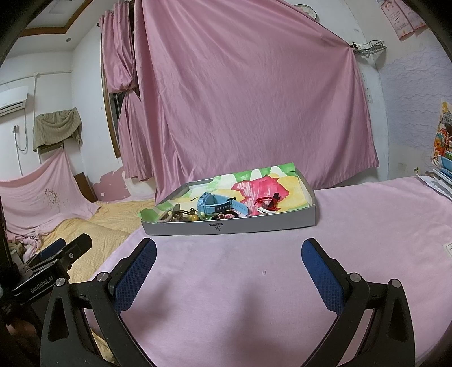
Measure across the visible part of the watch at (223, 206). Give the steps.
Real size: about 10.5 cm
Opposite edges: (198, 201), (248, 211)
Apparent size = sqrt((248 - 198)^2 + (211 - 201)^2) = 51 px
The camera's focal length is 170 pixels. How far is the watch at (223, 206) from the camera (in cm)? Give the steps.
Distance from the camera = focal length * real size / apparent size = 170 * 10.5 / 51 = 35.0 cm
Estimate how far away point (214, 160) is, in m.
1.105
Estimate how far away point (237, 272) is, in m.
0.208
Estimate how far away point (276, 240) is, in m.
0.250
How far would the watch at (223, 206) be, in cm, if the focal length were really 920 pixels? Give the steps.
Distance from the camera = focal length * real size / apparent size = 920 * 10.5 / 51 = 189.4 cm
